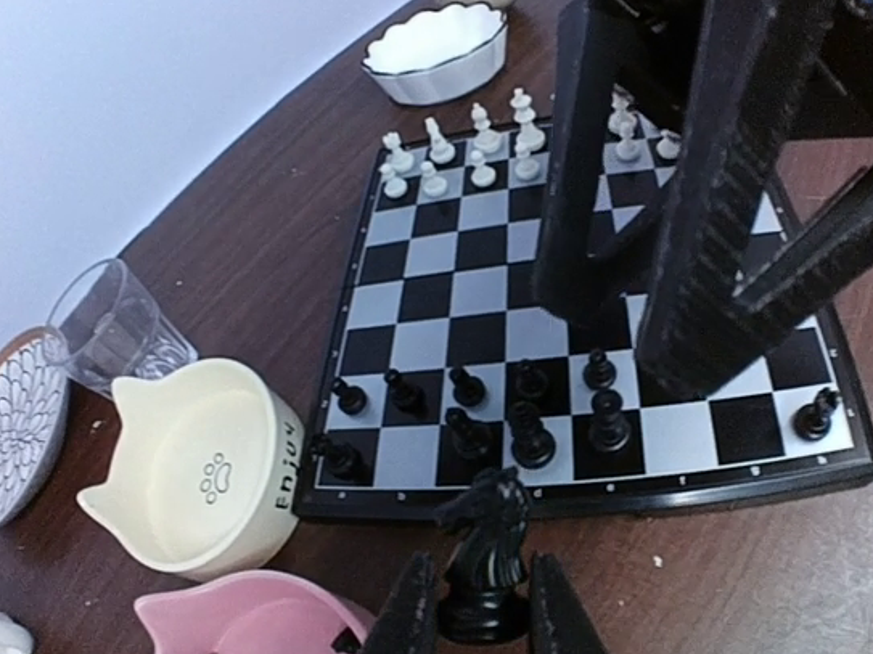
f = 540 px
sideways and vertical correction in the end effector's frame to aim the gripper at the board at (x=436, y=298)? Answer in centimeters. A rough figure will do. left: 3 centimeters, down: 4 centimeters
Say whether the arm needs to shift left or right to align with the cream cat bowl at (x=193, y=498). left
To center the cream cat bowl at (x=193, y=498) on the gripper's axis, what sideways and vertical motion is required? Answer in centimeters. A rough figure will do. left: 17 centimeters, down: 13 centimeters
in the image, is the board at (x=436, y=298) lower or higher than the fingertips higher
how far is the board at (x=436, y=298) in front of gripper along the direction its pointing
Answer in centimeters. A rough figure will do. about 21 centimeters
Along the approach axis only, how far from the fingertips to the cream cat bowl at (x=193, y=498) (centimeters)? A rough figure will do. about 13 centimeters
